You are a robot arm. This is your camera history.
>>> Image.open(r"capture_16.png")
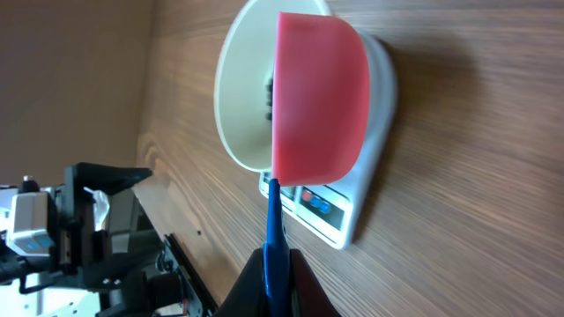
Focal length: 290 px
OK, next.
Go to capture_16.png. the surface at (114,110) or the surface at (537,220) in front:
the surface at (537,220)
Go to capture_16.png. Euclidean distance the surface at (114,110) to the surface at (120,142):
0.11m
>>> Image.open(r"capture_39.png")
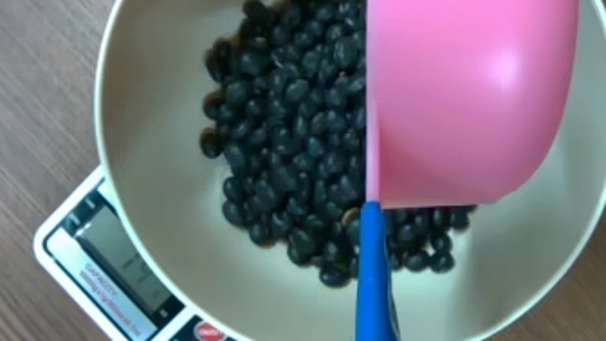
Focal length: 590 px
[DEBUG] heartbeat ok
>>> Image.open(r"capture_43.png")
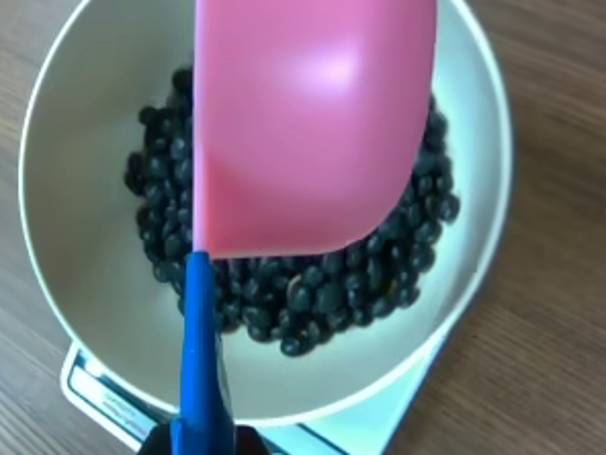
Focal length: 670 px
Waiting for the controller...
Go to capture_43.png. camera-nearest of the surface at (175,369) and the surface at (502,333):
the surface at (175,369)
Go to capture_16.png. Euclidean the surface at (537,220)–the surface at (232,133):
0.27m
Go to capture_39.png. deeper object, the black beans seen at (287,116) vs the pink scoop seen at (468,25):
the black beans
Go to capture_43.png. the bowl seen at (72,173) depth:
0.25m
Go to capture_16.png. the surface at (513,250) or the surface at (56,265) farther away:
the surface at (56,265)
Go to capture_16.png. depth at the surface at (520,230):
0.20m
